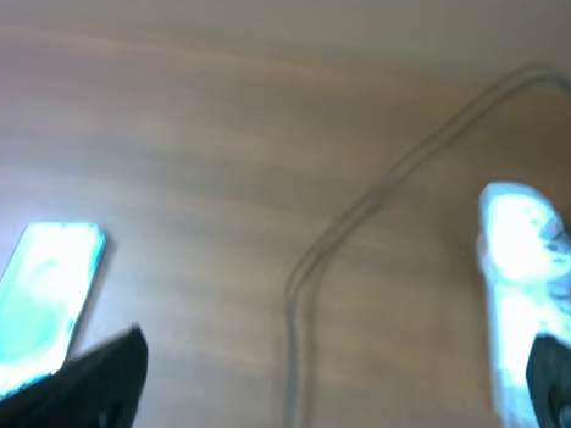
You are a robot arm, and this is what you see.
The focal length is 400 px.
Could you work out how far sideways the hand has to go to line up with the phone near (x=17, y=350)?
1) left 24.8 cm
2) right 24.8 cm
1) left 24.8 cm
What depth would a depth sensor at the camera report for the phone?
1) 132.5 cm
2) 277.5 cm
3) 30.2 cm
4) 63.2 cm
3) 30.2 cm
